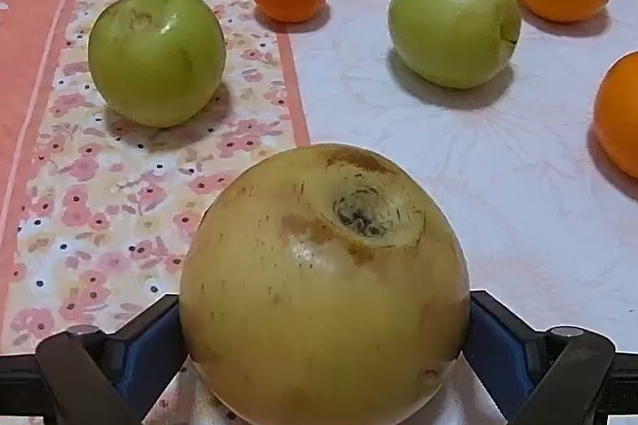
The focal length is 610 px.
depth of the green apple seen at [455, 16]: 22.6 centimeters
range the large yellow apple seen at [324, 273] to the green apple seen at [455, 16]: 14.6 centimeters
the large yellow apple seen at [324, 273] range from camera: 11.3 centimeters
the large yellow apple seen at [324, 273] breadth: 6.3 centimeters
